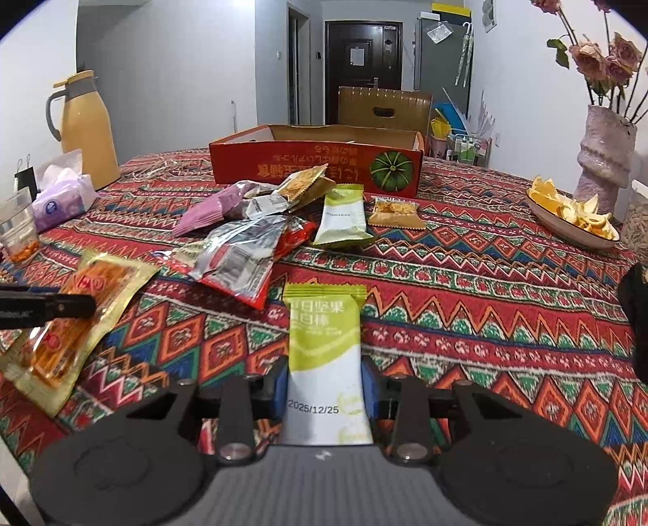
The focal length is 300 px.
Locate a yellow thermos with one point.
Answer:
[87,130]

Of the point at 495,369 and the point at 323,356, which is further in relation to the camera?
the point at 495,369

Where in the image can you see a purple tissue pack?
[61,198]

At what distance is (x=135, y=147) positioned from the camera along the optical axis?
2.908 meters

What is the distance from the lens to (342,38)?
3357 mm

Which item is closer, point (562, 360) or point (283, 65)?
point (562, 360)

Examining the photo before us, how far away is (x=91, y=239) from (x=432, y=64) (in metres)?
3.101

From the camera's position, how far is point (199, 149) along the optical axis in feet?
2.411

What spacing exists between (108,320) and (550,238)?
1.670 feet

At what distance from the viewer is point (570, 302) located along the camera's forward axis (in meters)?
0.214

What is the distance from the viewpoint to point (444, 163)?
0.594 metres

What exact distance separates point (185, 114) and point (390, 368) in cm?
343.4

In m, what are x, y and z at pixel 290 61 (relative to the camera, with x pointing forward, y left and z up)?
(2.816, 0.416, 2.769)

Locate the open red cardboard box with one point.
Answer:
(316, 149)

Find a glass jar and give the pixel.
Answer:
(18,231)

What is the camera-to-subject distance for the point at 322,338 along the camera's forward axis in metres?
0.151

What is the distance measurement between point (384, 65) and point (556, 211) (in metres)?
4.637

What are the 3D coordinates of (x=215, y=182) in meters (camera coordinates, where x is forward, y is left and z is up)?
(0.460, 0.185, 0.185)

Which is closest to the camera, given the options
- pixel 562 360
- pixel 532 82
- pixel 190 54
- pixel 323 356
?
pixel 323 356

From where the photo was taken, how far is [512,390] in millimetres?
153

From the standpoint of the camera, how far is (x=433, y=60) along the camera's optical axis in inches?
83.02
